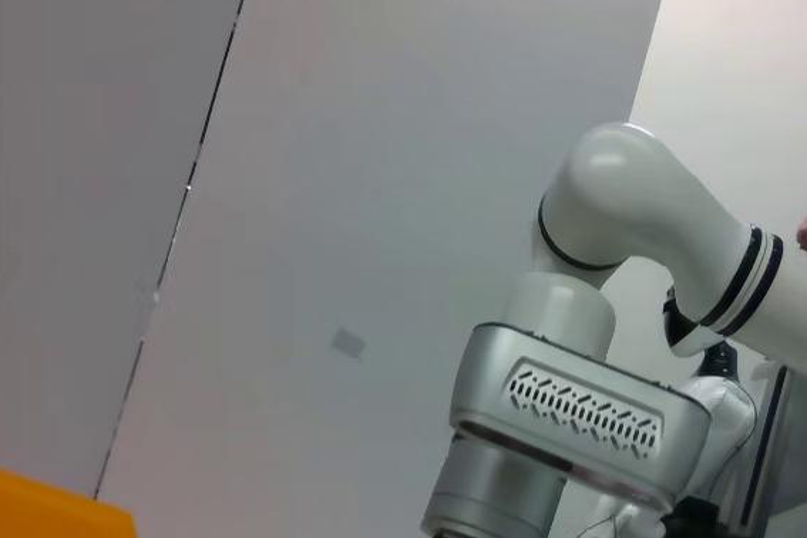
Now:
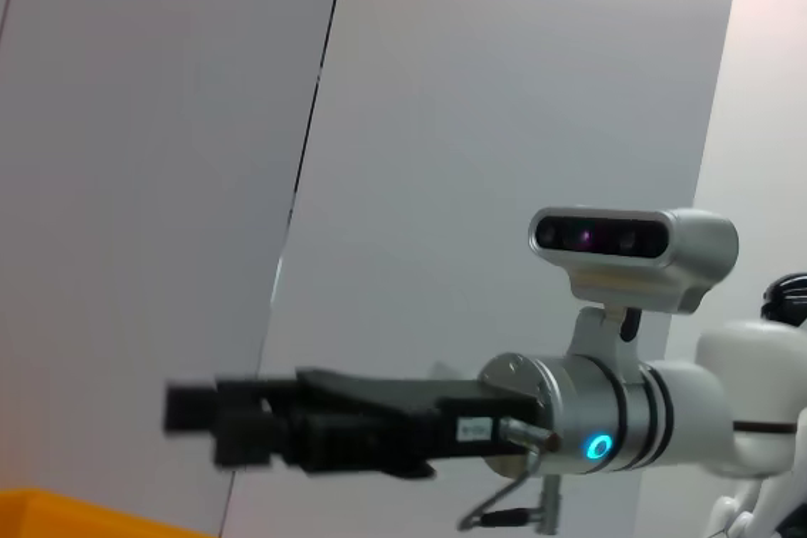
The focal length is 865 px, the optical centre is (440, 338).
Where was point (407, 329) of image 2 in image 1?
[312, 293]
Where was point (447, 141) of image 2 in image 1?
[367, 102]
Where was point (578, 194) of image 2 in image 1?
[497, 169]
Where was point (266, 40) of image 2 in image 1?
out of view
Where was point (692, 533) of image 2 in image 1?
[581, 519]
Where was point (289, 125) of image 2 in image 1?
[200, 67]
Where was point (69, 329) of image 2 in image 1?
out of view
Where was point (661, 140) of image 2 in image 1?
[583, 122]
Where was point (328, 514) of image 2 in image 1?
[213, 480]
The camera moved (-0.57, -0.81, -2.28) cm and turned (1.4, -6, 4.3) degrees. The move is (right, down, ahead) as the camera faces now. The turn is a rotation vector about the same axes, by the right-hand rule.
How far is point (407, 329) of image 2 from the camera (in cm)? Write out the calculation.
Match in image 1: (312, 293)
Lens distortion: small
Corrected for the turn = (312, 293) rotated by (-1.4, 6, -4.3) degrees = (401, 321)
Parallax in y = 321 - 329 = -8 px, too small to triangulate
Depth ≈ 88.7 cm
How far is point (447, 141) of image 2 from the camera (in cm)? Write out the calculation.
Match in image 1: (367, 102)
Lens distortion: small
Corrected for the turn = (367, 102) rotated by (-1.4, 6, -4.3) degrees = (441, 128)
Parallax in y = 128 - 141 = -13 px
Pixels from centre = 128 - 338 = -210 px
Depth = (focal length × move down - pixels from centre × move ahead) / parallax = (865 × (-0.81) - (-210) × (-2.28)) / (-13) = (-700.65 - 478.8) / (-13) = -1179.45 / (-13) = 90.7 cm
